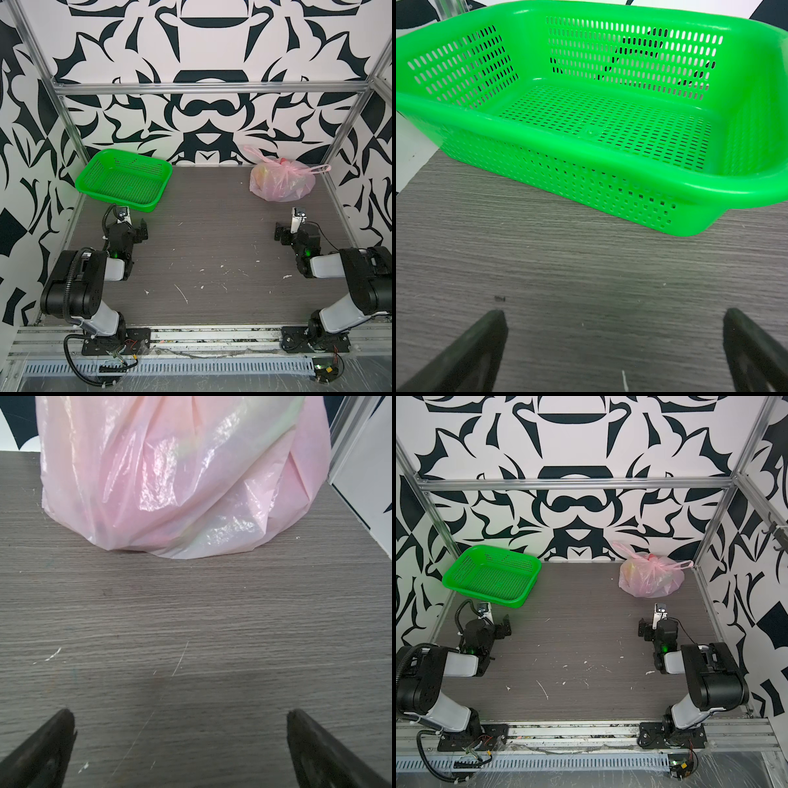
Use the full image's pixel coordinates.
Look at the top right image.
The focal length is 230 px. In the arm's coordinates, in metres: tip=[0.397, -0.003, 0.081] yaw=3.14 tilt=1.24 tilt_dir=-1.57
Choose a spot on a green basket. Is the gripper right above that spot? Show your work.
Green basket: pixel (741, 191)
Where the gripper would land: (611, 361)
Offset right in the picture ≈ 0.059 m
Offset up in the picture ≈ 0.039 m
Picture right, in the arm's axes = (cos(yaw), sin(yaw)) = (cos(3.14), sin(3.14)) = (-1.000, 0.002)
Picture up, in the arm's axes = (-sin(yaw), cos(yaw)) = (-0.002, -1.000)
Move = offset right × picture right + offset up × picture up = 0.059 × (-1.000, 0.002) + 0.039 × (-0.002, -1.000) = (-0.059, -0.039) m
New position = tip + move = (0.397, -0.003) + (-0.059, -0.039) = (0.338, -0.042) m
Length of the move = √((-0.059)² + (-0.039)²) = 0.071 m
Lined up (within 0.02 m)? 0.071 ≥ 0.02, so no
